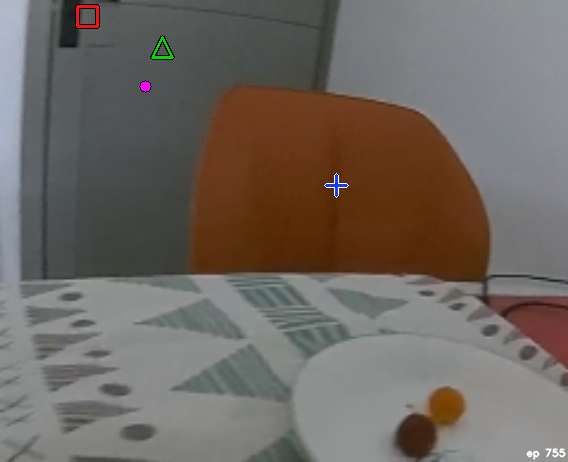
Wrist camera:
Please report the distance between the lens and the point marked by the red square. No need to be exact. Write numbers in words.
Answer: one hundred fifty-one centimetres
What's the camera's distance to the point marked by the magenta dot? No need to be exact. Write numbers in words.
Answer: one hundred sixty-four centimetres
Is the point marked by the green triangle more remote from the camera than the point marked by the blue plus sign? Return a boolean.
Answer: true
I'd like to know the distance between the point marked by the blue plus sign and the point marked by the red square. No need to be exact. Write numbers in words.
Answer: one hundred two centimetres
